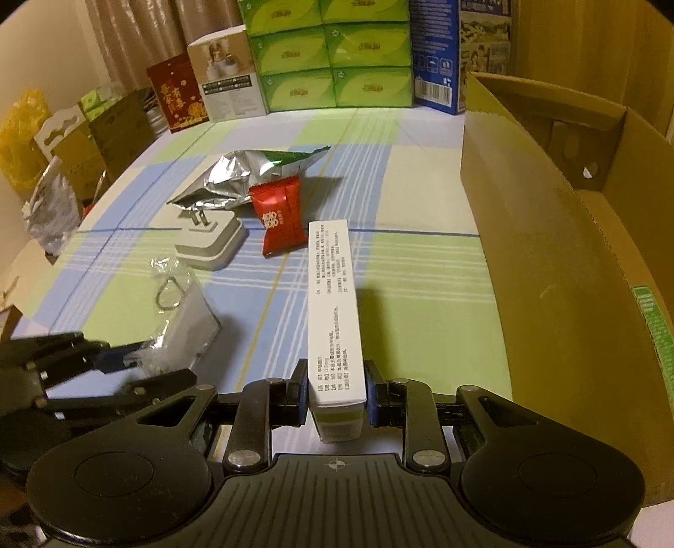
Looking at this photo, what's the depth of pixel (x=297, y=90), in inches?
18.9 inches
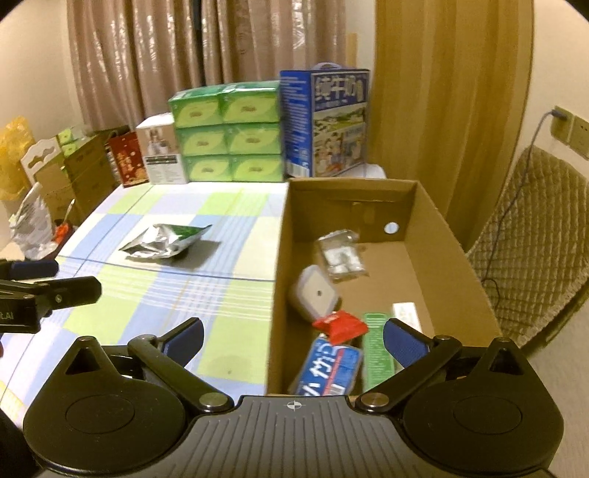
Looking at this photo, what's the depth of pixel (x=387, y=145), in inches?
27.8 inches
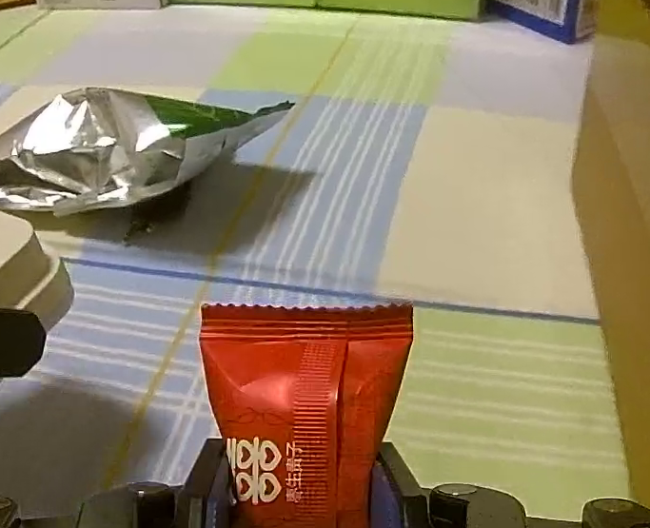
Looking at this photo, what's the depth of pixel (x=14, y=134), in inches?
13.8 inches
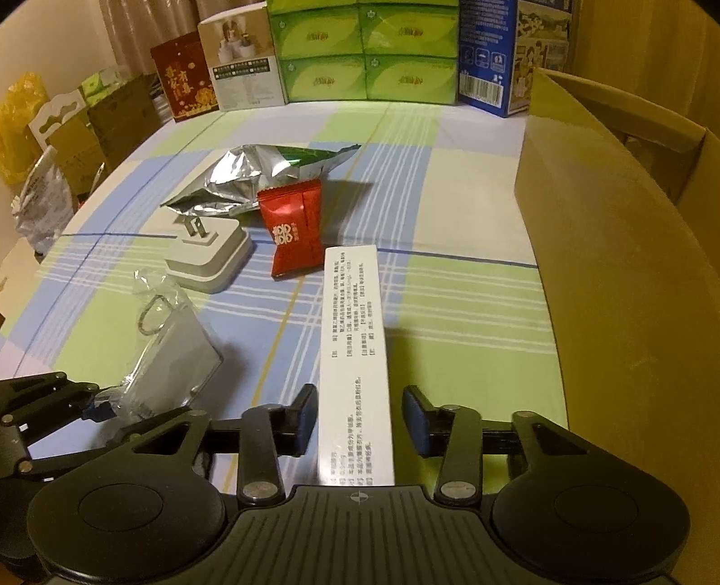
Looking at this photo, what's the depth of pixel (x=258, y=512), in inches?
1.9 inches
